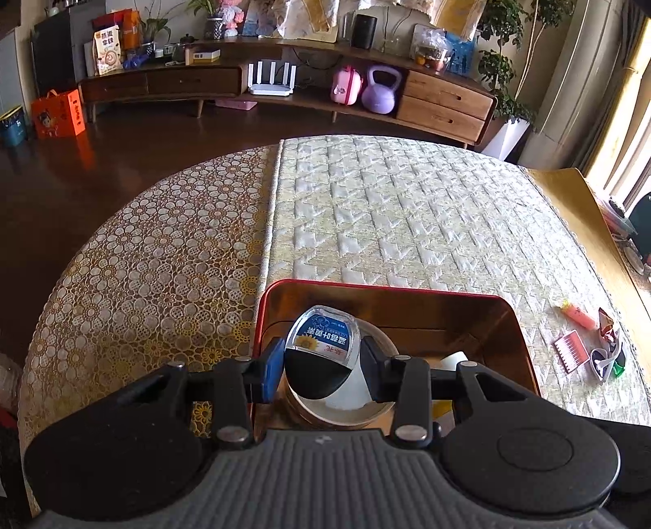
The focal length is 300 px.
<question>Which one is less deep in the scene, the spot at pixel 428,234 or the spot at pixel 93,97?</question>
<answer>the spot at pixel 428,234</answer>
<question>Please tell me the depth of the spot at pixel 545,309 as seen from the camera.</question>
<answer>~290 millimeters</answer>
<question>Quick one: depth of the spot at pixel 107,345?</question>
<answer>~200 millimeters</answer>
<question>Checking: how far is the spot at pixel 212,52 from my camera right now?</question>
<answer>~1246 millimeters</answer>
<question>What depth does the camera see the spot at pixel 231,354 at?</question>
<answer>~218 millimeters</answer>
